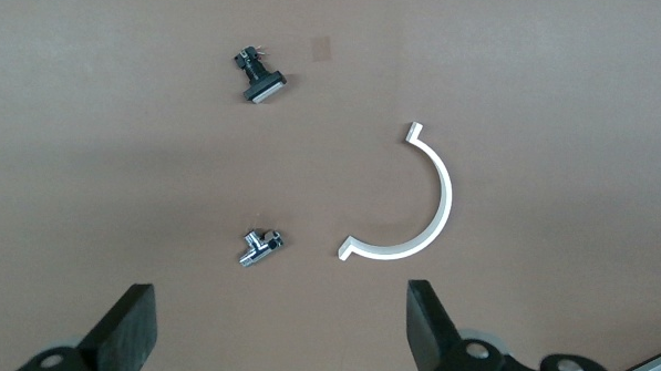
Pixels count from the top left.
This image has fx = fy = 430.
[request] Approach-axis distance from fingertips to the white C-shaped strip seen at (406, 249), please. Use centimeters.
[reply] I'd say 36.2cm.
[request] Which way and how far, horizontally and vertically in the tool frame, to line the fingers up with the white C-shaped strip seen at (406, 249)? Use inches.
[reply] The gripper should go 5.1in to the right and 4.7in down.
